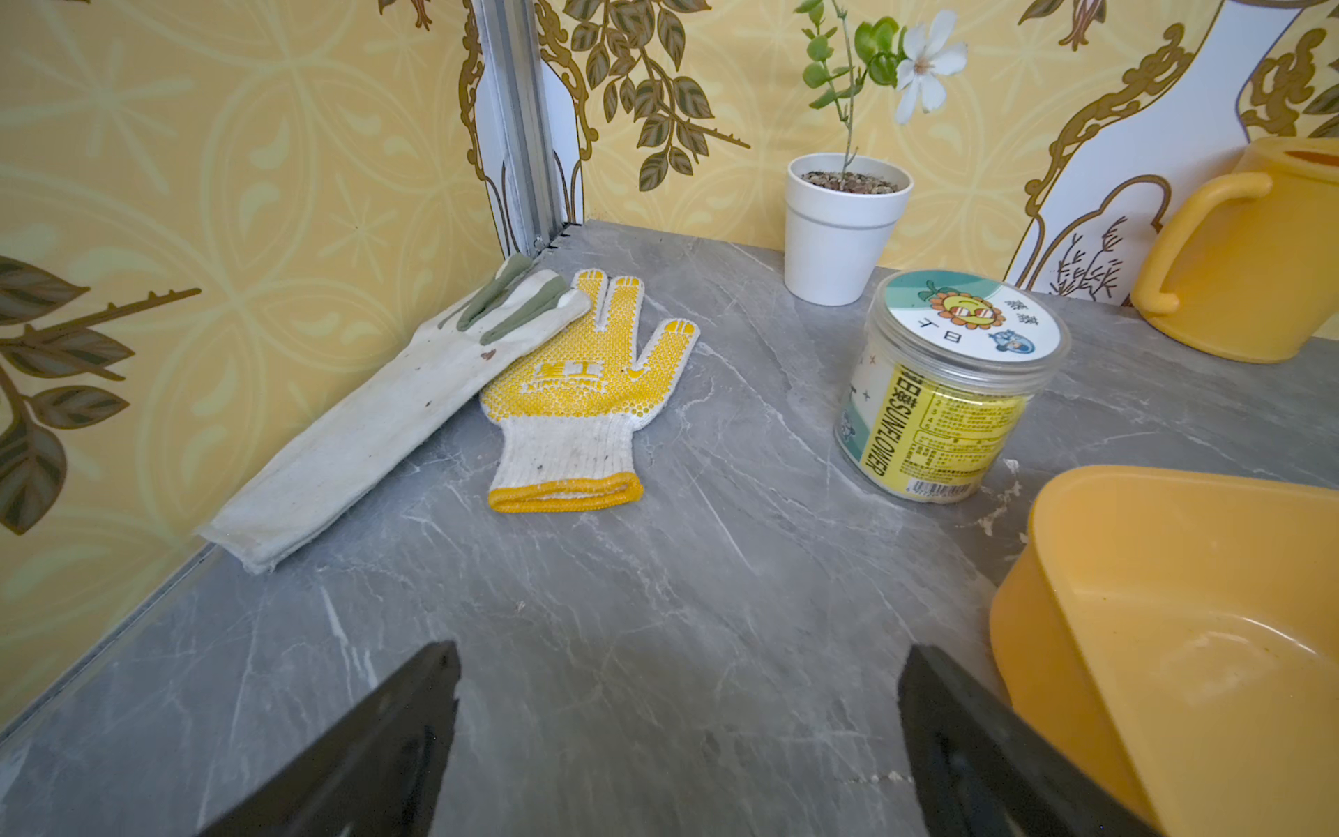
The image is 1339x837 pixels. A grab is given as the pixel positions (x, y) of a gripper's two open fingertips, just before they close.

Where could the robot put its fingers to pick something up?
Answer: [[853, 334], [1045, 410]]

